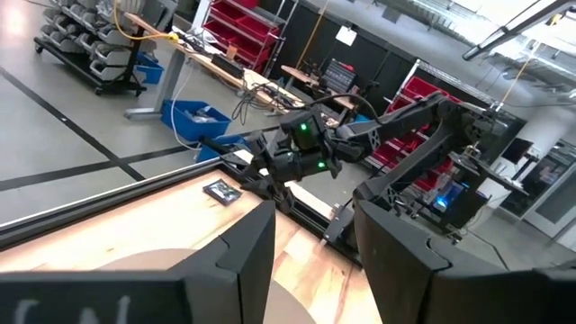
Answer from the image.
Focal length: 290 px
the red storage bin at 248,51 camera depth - 173.1 in.
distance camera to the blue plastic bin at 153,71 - 125.3 in.
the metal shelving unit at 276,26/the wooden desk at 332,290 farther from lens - The metal shelving unit.
